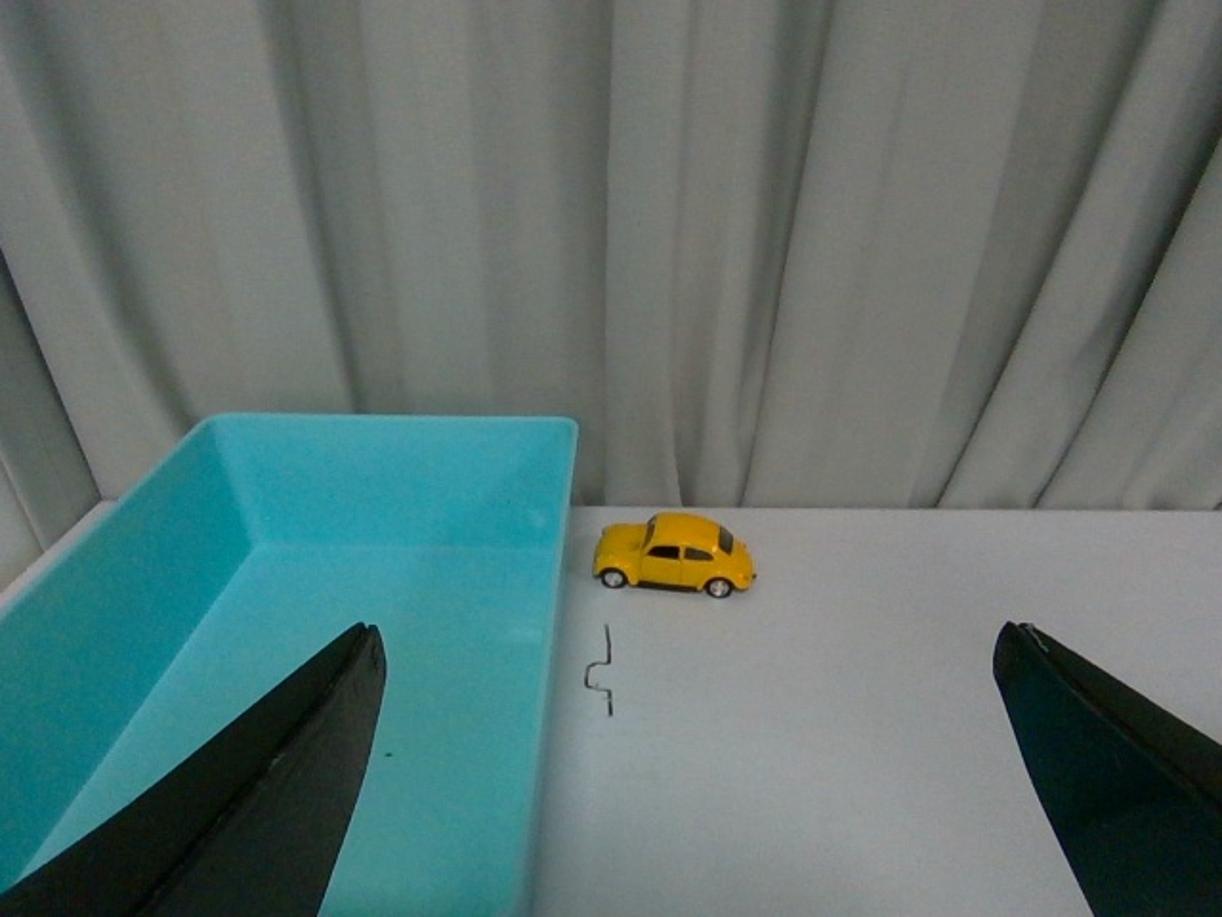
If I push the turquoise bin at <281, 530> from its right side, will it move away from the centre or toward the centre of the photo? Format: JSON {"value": "away from the centre"}
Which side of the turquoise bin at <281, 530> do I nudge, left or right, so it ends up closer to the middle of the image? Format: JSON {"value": "left"}
